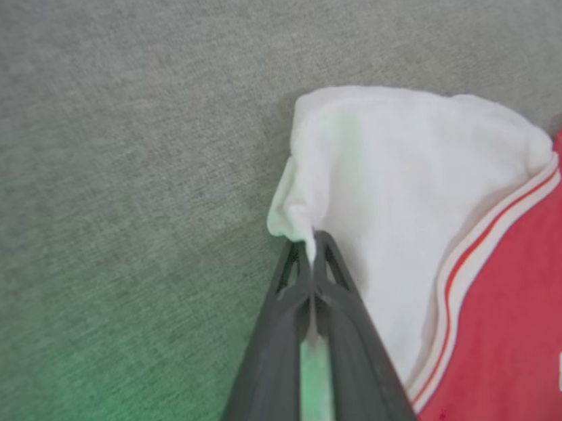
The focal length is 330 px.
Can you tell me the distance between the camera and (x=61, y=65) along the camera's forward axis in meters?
0.107

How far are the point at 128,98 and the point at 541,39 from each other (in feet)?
0.834

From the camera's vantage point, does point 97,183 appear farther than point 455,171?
No

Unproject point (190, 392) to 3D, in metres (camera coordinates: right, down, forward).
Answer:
(-0.028, 0.057, 0.111)

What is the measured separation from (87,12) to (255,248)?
96 mm

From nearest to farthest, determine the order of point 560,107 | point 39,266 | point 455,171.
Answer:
point 39,266 → point 455,171 → point 560,107

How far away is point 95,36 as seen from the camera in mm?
111

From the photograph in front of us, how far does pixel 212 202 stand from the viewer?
0.118m

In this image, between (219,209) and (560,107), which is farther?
(560,107)

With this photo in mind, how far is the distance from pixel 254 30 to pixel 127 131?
0.206 ft

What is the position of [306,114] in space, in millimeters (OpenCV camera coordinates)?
(9, -36, 123)

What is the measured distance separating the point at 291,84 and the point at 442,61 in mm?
90

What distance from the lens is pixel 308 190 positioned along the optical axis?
0.120 meters

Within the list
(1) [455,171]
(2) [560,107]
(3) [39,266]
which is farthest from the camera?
(2) [560,107]

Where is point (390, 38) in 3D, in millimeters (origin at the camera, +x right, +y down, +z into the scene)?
(53, -83, 154)

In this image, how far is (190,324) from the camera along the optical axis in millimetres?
113

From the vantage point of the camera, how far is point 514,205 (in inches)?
6.24

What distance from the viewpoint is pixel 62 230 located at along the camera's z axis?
4.08 inches

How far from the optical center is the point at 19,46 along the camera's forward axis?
0.341 feet

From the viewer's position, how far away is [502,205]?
0.511 ft

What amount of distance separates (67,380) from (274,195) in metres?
0.081

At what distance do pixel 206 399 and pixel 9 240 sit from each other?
0.244 ft

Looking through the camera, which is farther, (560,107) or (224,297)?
(560,107)
